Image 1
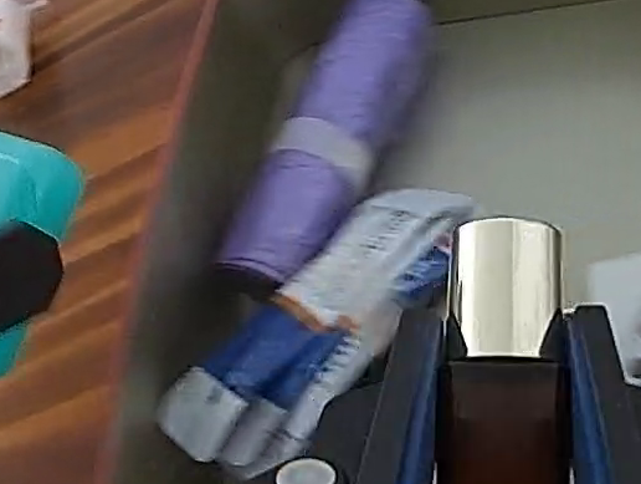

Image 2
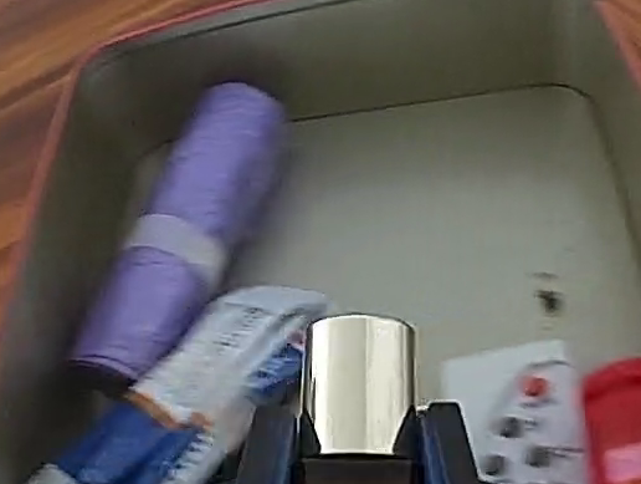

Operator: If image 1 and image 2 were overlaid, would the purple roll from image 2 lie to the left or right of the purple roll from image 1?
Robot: left
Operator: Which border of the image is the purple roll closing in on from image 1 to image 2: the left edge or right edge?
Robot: left edge
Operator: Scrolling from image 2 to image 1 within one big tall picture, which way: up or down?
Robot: down
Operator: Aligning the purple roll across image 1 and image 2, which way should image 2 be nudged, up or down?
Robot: up
